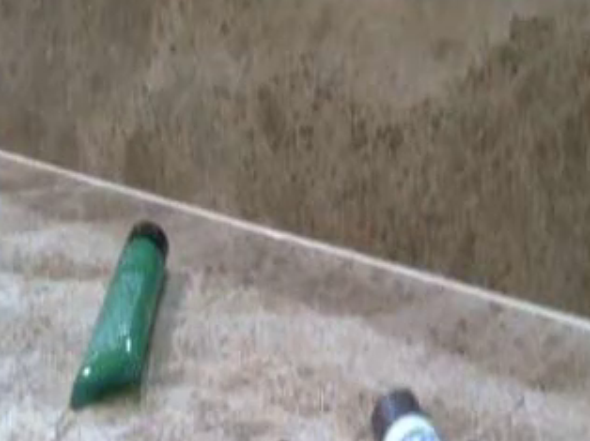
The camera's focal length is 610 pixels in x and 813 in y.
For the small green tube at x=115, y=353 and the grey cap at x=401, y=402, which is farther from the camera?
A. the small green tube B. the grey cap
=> A. the small green tube
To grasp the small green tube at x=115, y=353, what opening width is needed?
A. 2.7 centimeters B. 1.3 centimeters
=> A. 2.7 centimeters
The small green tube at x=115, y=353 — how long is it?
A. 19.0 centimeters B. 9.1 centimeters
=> B. 9.1 centimeters
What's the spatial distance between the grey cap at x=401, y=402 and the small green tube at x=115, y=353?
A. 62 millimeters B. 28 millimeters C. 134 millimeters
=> C. 134 millimeters
